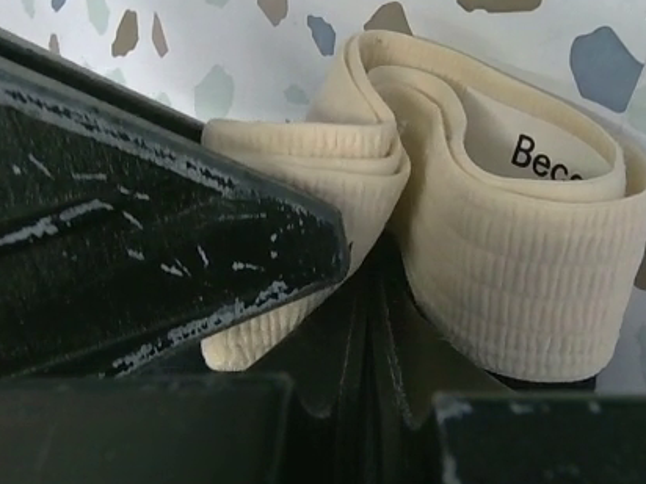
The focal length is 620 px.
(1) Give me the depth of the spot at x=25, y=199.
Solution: 8.0cm or so.
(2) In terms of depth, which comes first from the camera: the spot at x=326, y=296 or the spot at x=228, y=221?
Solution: I'd say the spot at x=228, y=221.
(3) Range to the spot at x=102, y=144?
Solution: The spot at x=102, y=144 sits about 8.1cm away.
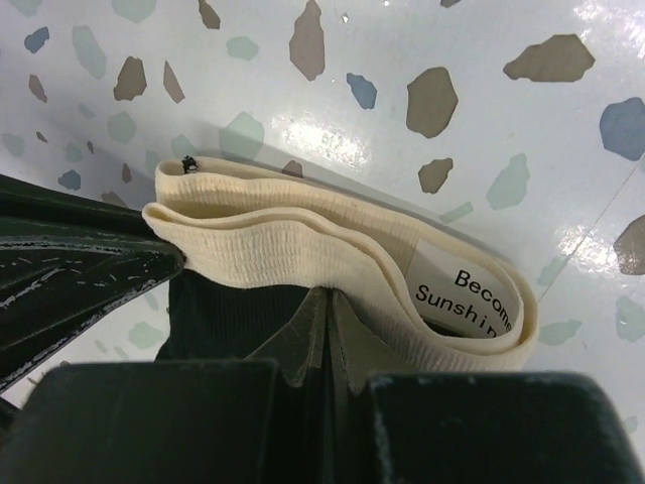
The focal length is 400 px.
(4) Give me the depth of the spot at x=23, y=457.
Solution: 3.0cm or so.
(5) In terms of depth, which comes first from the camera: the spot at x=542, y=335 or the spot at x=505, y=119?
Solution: I'd say the spot at x=505, y=119.
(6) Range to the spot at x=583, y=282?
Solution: The spot at x=583, y=282 sits about 11.8cm away.
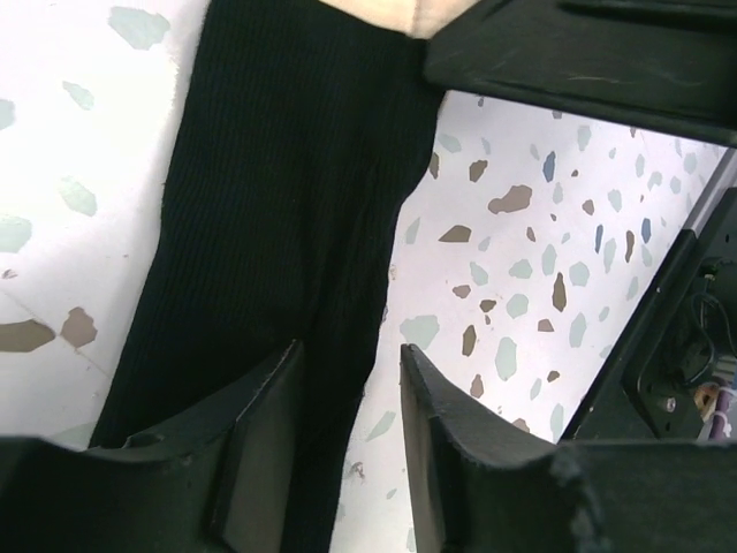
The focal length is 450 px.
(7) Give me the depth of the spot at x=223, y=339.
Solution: 13.9cm or so.
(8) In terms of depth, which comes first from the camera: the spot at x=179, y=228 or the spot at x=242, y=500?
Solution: I'd say the spot at x=242, y=500.
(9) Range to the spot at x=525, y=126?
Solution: The spot at x=525, y=126 sits about 21.5cm away.
